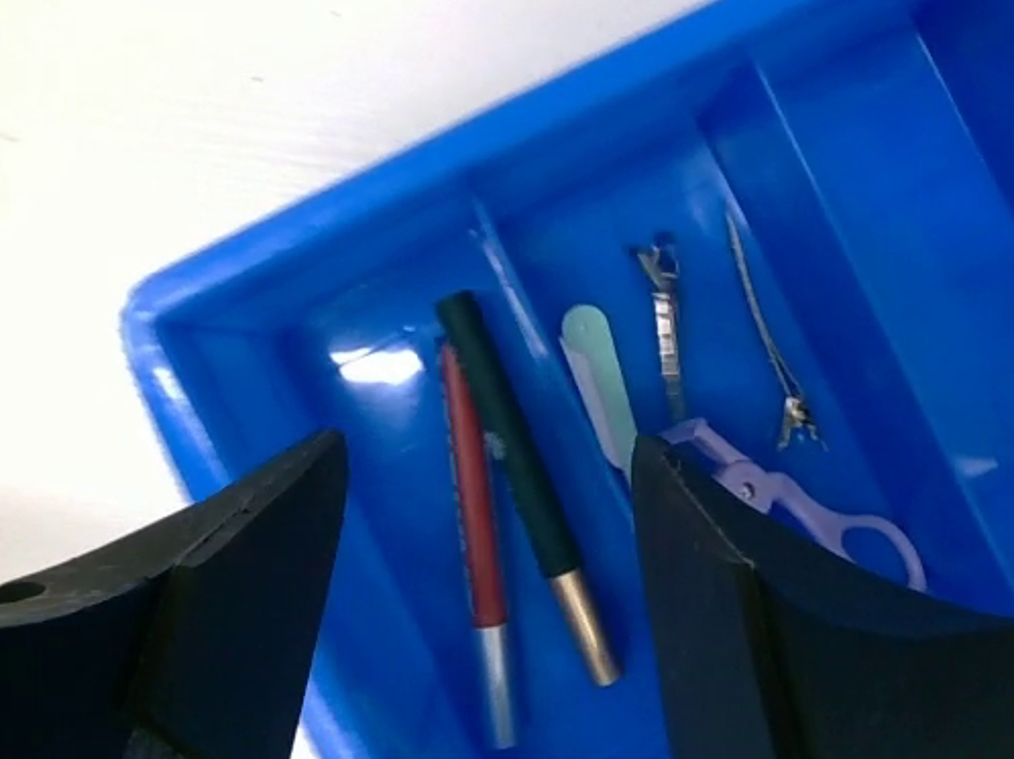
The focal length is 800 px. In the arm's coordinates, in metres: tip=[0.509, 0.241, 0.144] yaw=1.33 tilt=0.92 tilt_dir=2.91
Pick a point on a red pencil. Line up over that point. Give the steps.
Red pencil: pixel (465, 424)
Going straight down, the gripper lands at: (502, 426)
Offset right in the picture ≈ -0.012 m
Offset up in the picture ≈ 0.000 m
Picture right, in the arm's axes = (cos(yaw), sin(yaw)) = (cos(1.33), sin(1.33)) = (0.238, 0.971)
Picture up, in the arm's axes = (-sin(yaw), cos(yaw)) = (-0.971, 0.238)
Move = offset right * picture right + offset up * picture up = -0.012 * (0.238, 0.971) + 0.000 * (-0.971, 0.238) = (-0.003, -0.012) m
Target = tip + move = (0.509, 0.241) + (-0.003, -0.012) = (0.506, 0.229) m
Distance to move = sqrt((-0.003)^2 + (-0.012)^2) = 0.012 m
Already lined up (within 0.02 m)? 0.012 < 0.02, so yes
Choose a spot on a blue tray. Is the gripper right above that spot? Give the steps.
Blue tray: pixel (903, 119)
Going straight down, the gripper lands at: (502, 426)
Offset right in the picture ≈ 0.133 m
Offset up in the picture ≈ 0.103 m
Picture right, in the arm's axes = (cos(yaw), sin(yaw)) = (cos(1.33), sin(1.33)) = (0.238, 0.971)
Picture up, in the arm's axes = (-sin(yaw), cos(yaw)) = (-0.971, 0.238)
Move = offset right * picture right + offset up * picture up = 0.133 * (0.238, 0.971) + 0.103 * (-0.971, 0.238) = (-0.068, 0.154) m
Target = tip + move = (0.509, 0.241) + (-0.068, 0.154) = (0.441, 0.395) m
Distance to move = sqrt((-0.068)^2 + 0.154^2) = 0.168 m
Lined up (within 0.02 m)? 0.168 >= 0.02, so no
